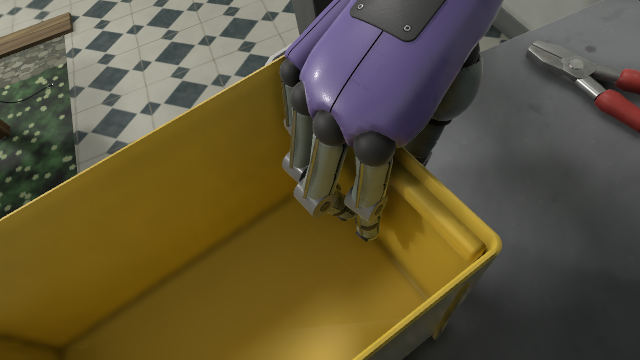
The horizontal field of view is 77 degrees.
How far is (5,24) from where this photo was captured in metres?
2.186

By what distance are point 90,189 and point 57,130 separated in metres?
1.799

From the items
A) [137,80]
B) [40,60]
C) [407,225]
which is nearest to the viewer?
[407,225]

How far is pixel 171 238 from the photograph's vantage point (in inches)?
10.61

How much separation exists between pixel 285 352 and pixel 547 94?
0.292 metres

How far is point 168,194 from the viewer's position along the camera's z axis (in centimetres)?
24.1

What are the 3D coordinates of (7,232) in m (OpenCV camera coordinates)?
(-0.151, 0.025, 0.196)

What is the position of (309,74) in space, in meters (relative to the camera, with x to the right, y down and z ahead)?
(-0.005, -0.046, 0.175)

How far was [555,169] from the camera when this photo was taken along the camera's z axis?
0.302 m

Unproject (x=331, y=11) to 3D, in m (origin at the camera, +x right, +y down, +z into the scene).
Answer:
(0.005, -0.077, 0.186)

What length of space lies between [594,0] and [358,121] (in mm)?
1417

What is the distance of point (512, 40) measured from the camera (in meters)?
0.377

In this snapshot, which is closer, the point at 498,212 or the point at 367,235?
the point at 367,235

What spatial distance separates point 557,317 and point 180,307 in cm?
24.7

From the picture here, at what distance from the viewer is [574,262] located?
266 mm

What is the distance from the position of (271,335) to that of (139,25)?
2.137 metres

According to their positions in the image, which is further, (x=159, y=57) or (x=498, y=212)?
(x=159, y=57)

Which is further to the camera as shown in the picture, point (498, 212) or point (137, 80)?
point (137, 80)

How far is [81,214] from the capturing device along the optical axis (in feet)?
0.702

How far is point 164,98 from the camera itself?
5.618 ft

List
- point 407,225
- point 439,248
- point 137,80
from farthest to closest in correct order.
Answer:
1. point 137,80
2. point 407,225
3. point 439,248

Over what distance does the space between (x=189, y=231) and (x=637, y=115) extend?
33.7 centimetres

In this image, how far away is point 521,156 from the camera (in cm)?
31.2
